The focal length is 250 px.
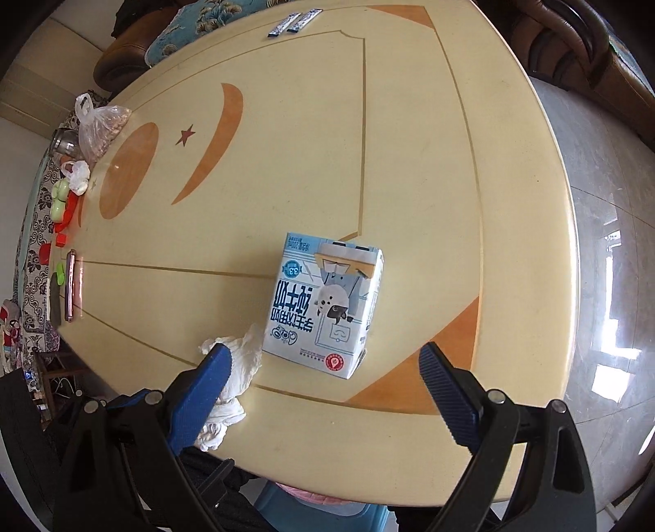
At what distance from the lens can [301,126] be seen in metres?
0.222

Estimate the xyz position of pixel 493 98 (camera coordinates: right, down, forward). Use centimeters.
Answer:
(18.0, -18.9, 17.0)

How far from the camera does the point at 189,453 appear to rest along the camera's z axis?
33.6 centimetres

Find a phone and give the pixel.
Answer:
(69, 286)

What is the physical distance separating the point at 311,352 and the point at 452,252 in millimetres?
128

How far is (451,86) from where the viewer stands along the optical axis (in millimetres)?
183

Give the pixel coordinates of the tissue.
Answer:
[237, 368]

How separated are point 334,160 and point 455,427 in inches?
8.45

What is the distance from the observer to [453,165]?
18.0 cm

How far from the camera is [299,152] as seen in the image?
21.9 cm

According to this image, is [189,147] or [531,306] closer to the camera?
[531,306]

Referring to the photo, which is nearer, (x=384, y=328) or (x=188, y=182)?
(x=384, y=328)

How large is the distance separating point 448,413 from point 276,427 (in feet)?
0.583

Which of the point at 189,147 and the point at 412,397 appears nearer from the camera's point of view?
the point at 412,397

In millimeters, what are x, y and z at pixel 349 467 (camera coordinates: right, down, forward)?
(23, 174, 180)

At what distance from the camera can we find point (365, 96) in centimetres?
20.7

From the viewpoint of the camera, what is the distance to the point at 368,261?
149 mm

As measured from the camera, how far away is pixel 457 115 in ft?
0.593

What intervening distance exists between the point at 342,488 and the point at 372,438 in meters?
0.073
